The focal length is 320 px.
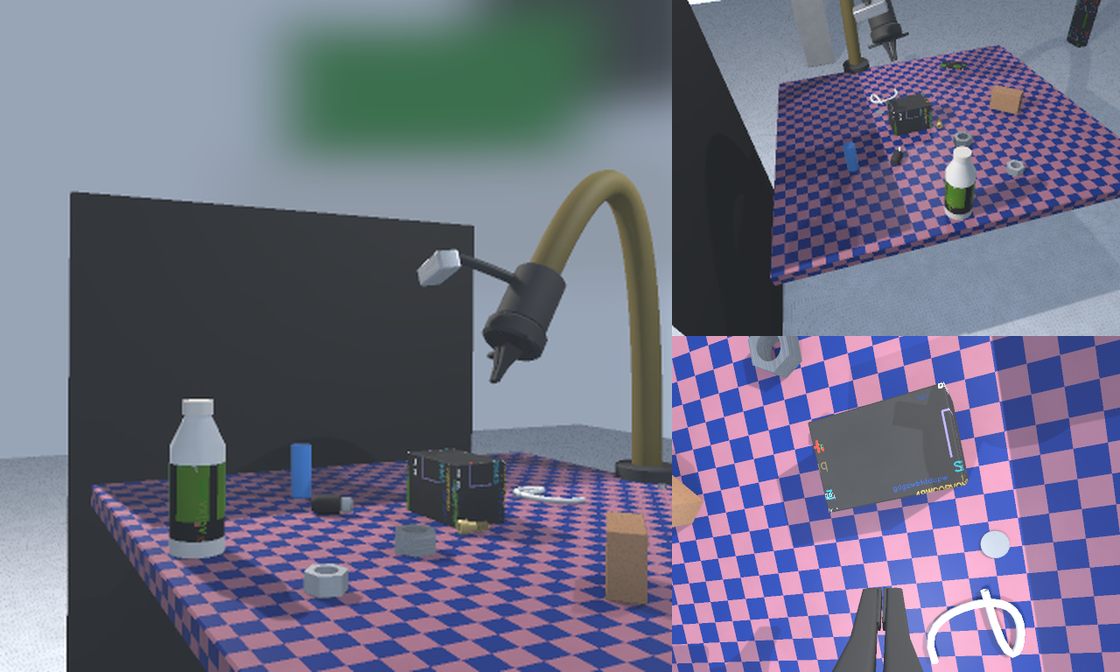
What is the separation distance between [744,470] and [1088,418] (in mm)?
313

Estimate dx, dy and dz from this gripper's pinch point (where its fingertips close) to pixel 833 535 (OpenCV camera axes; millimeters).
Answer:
(-55, -7, 173)

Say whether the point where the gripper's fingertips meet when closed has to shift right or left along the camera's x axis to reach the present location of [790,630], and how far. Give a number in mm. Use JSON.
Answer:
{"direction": "left", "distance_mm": 105}

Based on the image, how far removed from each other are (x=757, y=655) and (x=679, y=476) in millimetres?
214

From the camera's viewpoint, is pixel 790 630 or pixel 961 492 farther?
pixel 790 630

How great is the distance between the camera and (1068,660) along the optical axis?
268 mm

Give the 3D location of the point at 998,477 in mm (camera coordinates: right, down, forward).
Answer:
(85, -22, 264)

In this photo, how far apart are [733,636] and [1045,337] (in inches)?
16.45

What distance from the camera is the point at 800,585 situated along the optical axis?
32.6 cm

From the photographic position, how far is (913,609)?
11.73 inches

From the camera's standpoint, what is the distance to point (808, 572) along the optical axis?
1.056ft

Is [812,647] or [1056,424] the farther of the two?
[812,647]

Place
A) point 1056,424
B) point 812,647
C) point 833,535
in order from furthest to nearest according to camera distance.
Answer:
point 812,647 > point 833,535 > point 1056,424

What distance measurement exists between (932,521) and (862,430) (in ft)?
0.36

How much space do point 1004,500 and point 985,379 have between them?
0.10 meters

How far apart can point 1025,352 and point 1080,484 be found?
0.364 feet

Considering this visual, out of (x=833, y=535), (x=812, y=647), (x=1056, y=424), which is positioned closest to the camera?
(x=1056, y=424)

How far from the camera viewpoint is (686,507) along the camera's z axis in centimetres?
32.7

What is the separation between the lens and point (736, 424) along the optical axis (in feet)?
1.06

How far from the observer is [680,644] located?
1.240 feet

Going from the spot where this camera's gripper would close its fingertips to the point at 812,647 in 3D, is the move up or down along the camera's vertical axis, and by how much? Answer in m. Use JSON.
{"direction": "down", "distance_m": 0.111}

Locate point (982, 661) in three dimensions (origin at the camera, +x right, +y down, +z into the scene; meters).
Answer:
(0.077, 0.141, 0.287)

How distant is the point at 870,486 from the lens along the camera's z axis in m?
0.22

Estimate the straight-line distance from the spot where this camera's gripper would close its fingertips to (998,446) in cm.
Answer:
17.6

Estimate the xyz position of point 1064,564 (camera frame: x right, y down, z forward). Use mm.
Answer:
(137, 49, 260)

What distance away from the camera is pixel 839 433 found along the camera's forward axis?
0.22 metres
